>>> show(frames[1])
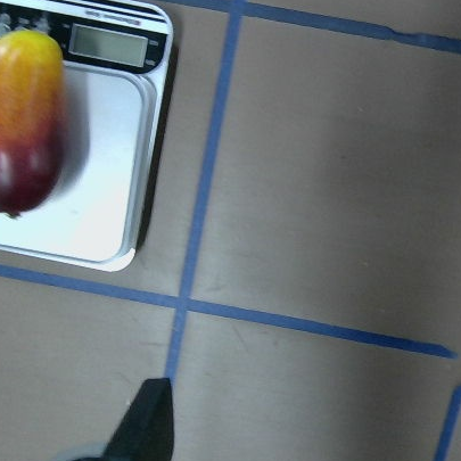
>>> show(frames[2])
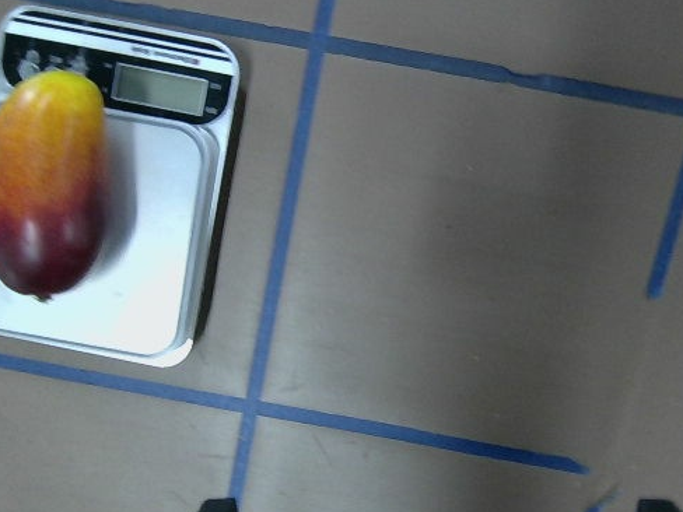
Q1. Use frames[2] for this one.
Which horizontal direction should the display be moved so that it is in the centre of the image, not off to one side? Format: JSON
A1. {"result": "right"}

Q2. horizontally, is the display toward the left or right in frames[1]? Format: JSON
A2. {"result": "left"}

